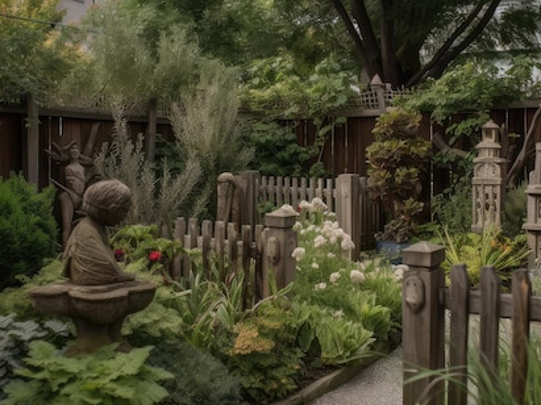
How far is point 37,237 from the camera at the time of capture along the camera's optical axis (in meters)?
6.47

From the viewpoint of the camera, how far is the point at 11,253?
6.28m

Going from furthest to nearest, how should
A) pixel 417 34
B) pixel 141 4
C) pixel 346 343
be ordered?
pixel 141 4 > pixel 417 34 > pixel 346 343

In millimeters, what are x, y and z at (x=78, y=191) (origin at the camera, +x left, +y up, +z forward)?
(2199, 129, 8728)

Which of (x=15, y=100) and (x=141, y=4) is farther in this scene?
(x=141, y=4)

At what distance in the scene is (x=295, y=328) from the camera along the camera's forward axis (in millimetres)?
5285

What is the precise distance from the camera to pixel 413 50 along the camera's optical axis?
1379cm

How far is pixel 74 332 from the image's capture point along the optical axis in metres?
4.52

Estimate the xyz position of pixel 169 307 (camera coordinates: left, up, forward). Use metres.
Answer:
(0.70, -0.72, 5.24)

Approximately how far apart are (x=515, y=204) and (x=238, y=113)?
4.62 meters

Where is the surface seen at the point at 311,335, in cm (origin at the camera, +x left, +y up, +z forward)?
(-29, -95, 536)

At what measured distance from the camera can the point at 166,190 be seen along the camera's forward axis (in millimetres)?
9235

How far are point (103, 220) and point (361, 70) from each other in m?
12.2

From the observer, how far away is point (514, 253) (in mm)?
8233

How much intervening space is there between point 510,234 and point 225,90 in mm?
4320

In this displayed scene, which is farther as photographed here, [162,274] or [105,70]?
[105,70]

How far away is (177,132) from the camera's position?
404 inches

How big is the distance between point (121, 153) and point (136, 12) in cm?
748

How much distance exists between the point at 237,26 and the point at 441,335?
41.3 ft

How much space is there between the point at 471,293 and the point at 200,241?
2.97m

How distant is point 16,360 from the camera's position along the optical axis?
13.0 ft

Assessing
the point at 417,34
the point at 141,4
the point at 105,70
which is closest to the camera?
the point at 105,70

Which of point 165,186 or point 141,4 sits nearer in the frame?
point 165,186
